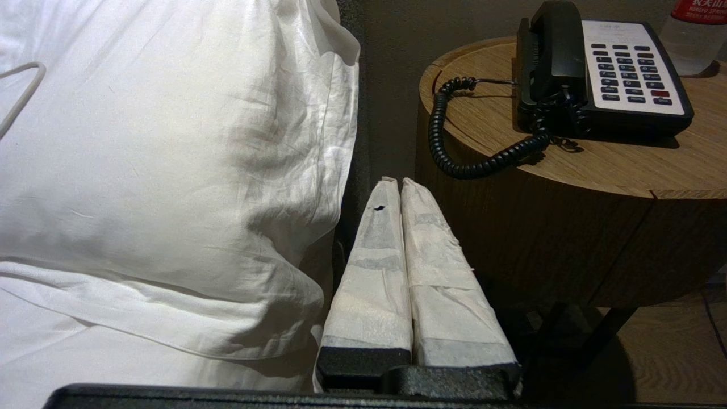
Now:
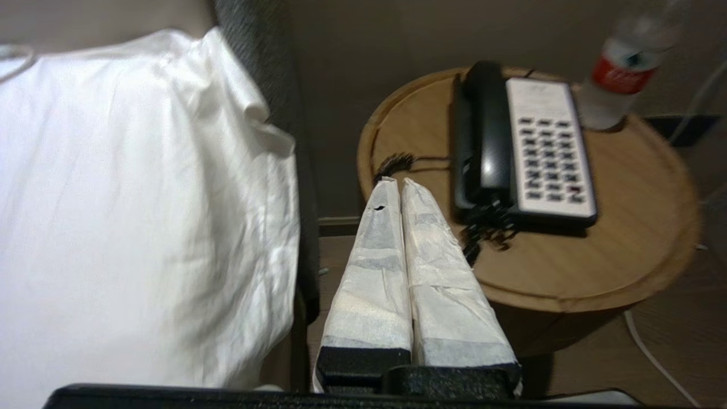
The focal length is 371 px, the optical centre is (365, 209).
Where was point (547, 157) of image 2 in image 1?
[625, 70]
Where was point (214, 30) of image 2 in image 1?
out of view
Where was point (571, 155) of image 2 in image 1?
[653, 70]
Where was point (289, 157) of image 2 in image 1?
[354, 64]
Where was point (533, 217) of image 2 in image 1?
[613, 117]
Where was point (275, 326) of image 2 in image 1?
[322, 205]
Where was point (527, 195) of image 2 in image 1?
[604, 97]
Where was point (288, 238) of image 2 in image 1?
[344, 139]
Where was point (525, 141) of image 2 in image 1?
[599, 59]
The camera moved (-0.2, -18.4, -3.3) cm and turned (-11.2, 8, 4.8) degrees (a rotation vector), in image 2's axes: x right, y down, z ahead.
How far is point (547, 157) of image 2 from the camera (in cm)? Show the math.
Same point in image 1: (625, 70)
Lens distortion: small
Corrected for the turn = (625, 70) rotated by (11.2, -8, -4.8) degrees = (560, -24)
Parallax in y = -24 - 157 = -181 px
Pixels from centre = -24 - 209 = -233 px
Depth = (focal length * move down - pixels from centre * move ahead) / parallax = (371 * (-18.4) - (-233) * (-3.3)) / (-181) = (-6826.4 - 768.9) / (-181) = -7595.3 / (-181) = 42.0 cm
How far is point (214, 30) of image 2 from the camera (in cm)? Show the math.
Same point in image 1: out of view, so can't triangulate
Depth ≈ 36.6 cm
